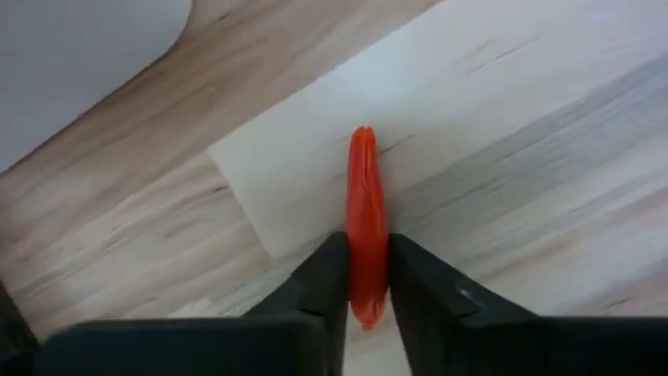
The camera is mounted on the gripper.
(1) For a two-finger grasp, how wide is the small red chili?
Solution: Approx. 12 mm
(2) What is the distance between the camera and the small red chili?
Solution: Approx. 99 mm
(3) In the real world, how long is the small red chili?
Solution: Approx. 62 mm
